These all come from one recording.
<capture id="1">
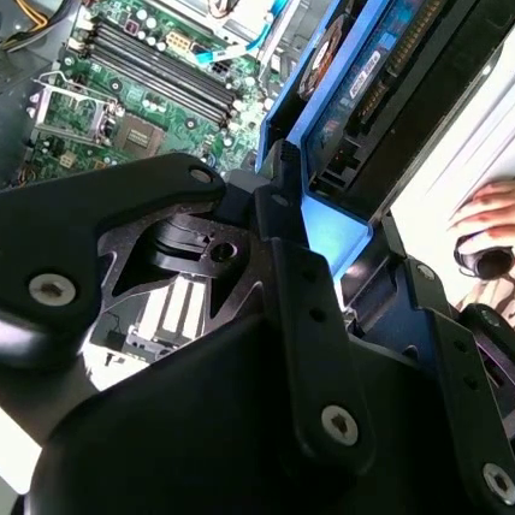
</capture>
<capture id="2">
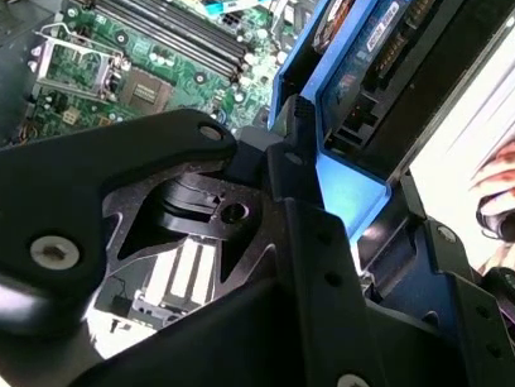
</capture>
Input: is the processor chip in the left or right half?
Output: left
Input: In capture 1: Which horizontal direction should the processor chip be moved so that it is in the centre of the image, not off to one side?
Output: right
